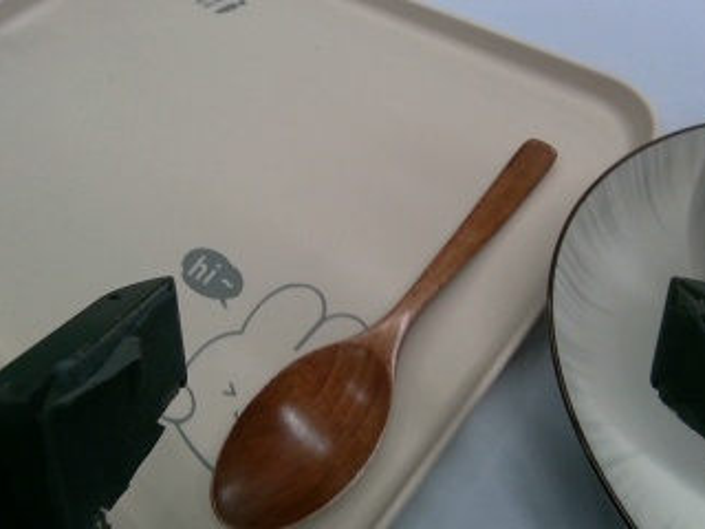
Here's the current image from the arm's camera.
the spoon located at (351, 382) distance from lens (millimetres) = 155
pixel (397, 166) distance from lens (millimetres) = 216
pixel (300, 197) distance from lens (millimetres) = 215
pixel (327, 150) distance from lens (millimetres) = 227
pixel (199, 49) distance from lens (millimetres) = 282
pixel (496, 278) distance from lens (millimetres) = 180
